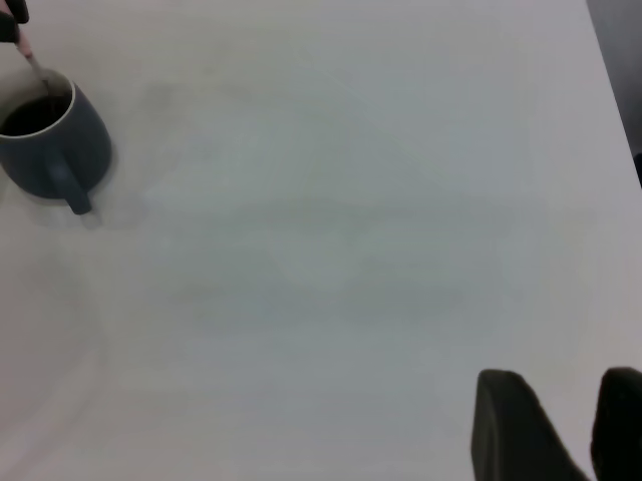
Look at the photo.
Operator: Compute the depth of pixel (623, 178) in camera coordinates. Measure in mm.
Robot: 569
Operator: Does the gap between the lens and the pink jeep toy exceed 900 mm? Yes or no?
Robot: no pink jeep toy in view
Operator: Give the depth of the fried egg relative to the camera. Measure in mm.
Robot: not in view
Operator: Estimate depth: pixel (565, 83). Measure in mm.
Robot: 626
